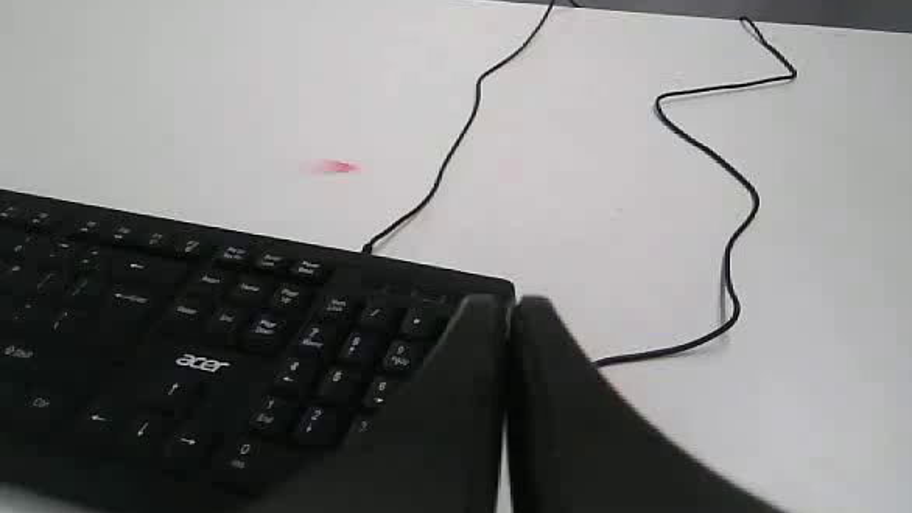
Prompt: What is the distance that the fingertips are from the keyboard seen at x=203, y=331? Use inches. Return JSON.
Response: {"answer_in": 9.6}

